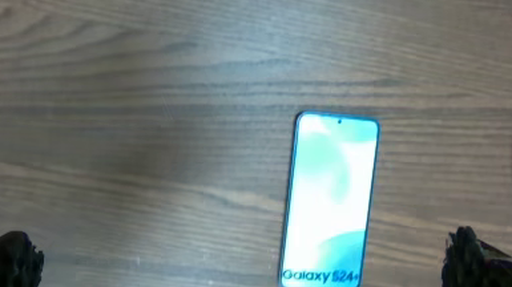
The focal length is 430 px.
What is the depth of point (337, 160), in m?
0.379
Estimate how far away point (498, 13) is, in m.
0.402
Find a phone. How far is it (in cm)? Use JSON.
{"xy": [335, 138], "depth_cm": 37.7}
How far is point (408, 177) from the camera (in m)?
0.400
